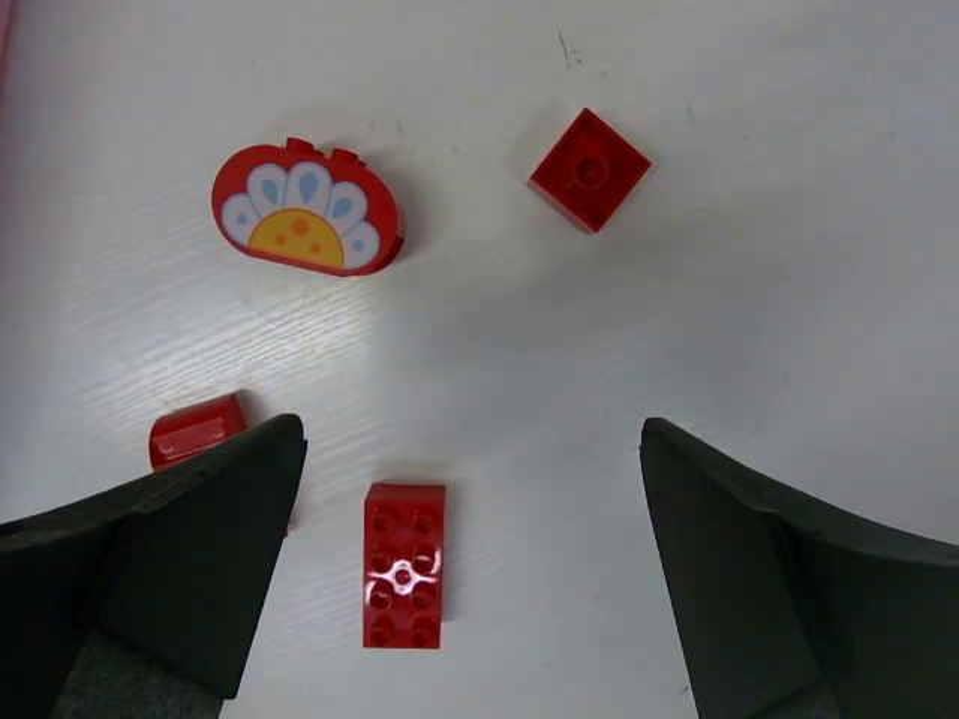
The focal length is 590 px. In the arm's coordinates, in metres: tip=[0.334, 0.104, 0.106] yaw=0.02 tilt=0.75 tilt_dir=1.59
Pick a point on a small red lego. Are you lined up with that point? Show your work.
Small red lego: pixel (594, 168)
Spot straight below the gripper: (479, 374)
Offset right in the image ≈ 0.043 m
Offset up in the image ≈ 0.079 m
Image right, in the arm's axes = (cos(yaw), sin(yaw)) = (cos(0.02), sin(0.02)) = (1.000, 0.020)
Image up, in the arm's axes = (-sin(yaw), cos(yaw)) = (-0.020, 1.000)
Move = offset right × image right + offset up × image up = 0.043 × (1.000, 0.020) + 0.079 × (-0.020, 1.000) = (0.041, 0.080) m
Target = tip + move = (0.334, 0.104) + (0.041, 0.080) = (0.375, 0.184) m
Distance to move = √(0.041² + 0.080²) = 0.090 m
Lined up (within 0.02 m)? 0.090 ≥ 0.02, so no
